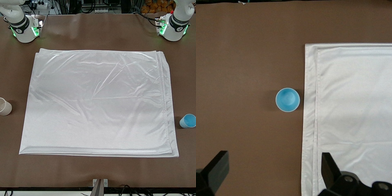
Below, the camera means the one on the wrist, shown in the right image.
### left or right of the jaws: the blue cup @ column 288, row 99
To reach the blue cup @ column 288, row 99, the hand has to go right.

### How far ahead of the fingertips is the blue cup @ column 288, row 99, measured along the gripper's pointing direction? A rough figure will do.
The gripper's remaining advance to be level with the blue cup @ column 288, row 99 is 42 cm.

